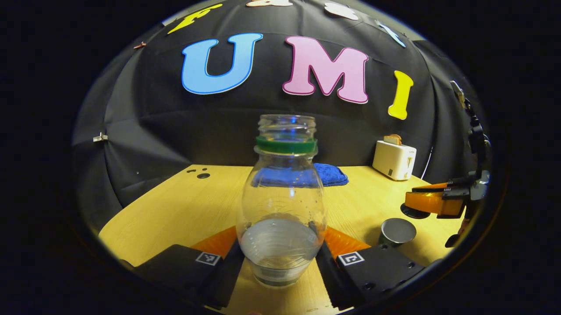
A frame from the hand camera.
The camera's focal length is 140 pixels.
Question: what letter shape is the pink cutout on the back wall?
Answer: letter M

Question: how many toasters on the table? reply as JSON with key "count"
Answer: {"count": 1}

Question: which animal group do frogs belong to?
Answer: Frogs are amphibians.

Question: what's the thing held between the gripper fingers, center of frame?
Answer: clear plastic bottle

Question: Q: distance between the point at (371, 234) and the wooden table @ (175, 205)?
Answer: 44.6 centimeters

